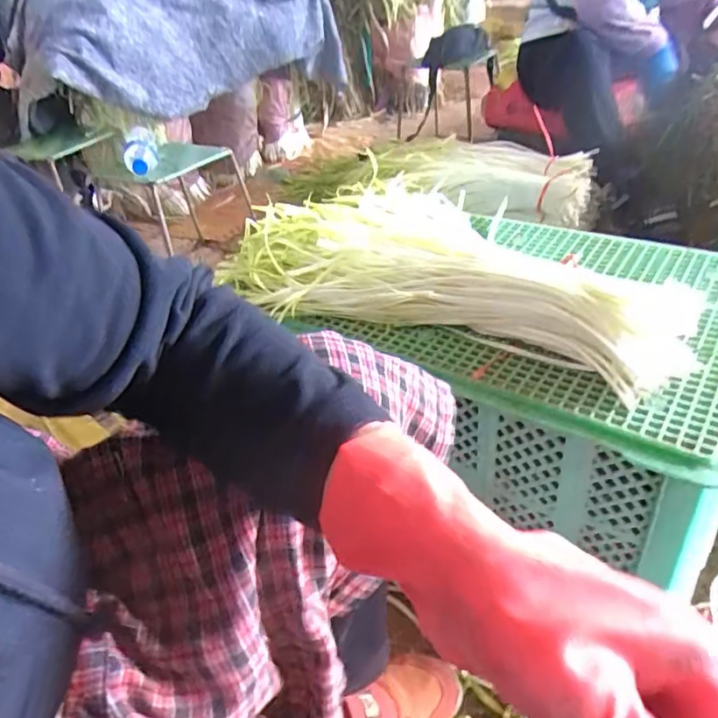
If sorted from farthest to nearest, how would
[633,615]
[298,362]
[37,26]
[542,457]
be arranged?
1. [37,26]
2. [542,457]
3. [298,362]
4. [633,615]

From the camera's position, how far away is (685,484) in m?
0.481

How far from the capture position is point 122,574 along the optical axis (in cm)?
35.4

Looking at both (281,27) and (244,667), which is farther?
(281,27)

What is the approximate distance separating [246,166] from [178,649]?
214.0cm

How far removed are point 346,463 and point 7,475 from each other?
0.428 feet

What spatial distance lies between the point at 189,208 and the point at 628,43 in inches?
60.37

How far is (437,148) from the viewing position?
1544 millimetres

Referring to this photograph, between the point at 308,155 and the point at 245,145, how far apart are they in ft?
0.912

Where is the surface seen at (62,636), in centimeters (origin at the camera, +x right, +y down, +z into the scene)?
(-11.9, 11.1, 23.0)

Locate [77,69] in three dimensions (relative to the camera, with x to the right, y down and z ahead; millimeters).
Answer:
(-748, -769, 1526)

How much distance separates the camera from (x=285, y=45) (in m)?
2.094

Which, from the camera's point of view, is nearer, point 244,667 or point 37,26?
point 244,667

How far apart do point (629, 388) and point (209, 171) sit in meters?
1.901

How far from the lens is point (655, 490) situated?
20.14 inches

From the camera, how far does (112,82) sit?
1626 mm

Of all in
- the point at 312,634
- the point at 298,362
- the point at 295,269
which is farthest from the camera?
the point at 295,269

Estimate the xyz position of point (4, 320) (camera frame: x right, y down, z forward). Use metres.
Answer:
(-0.144, -0.016, 0.233)

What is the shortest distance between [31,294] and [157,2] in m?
1.906

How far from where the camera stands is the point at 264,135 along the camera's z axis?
7.852 feet

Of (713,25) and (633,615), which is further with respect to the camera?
(713,25)

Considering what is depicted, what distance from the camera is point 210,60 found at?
74.37 inches

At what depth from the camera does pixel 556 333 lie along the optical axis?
59.3 cm
